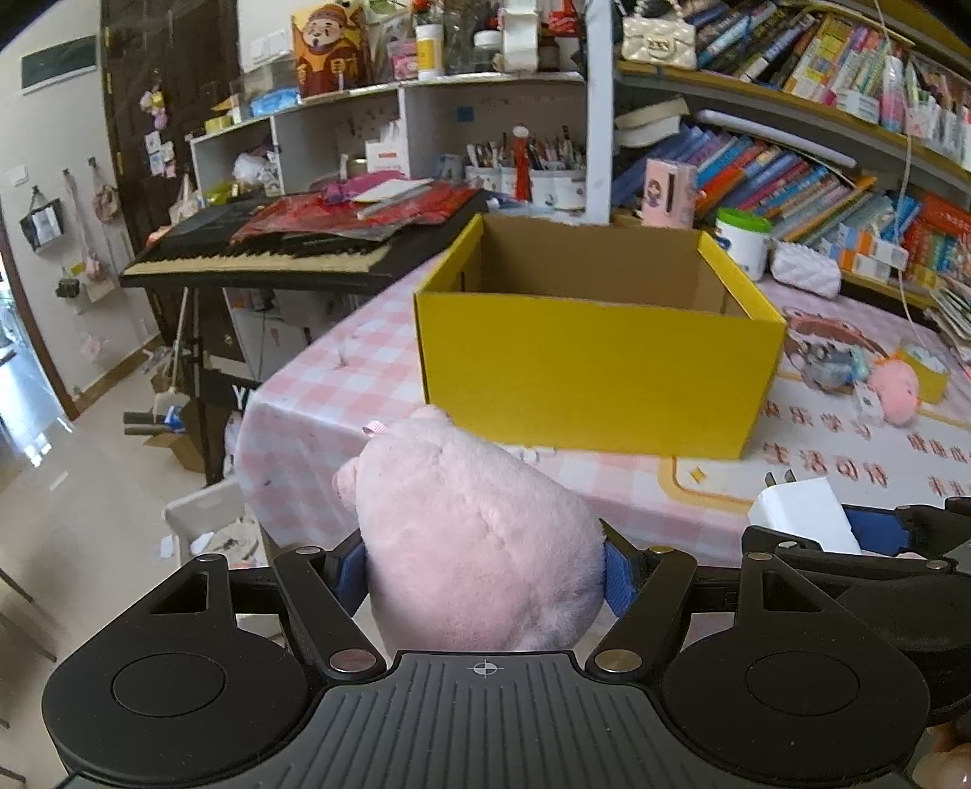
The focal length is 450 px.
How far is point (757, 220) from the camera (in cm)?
56.6
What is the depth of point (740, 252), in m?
0.583
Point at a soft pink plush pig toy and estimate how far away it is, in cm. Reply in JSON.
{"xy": [480, 541], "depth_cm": 10.7}
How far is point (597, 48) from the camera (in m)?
0.536
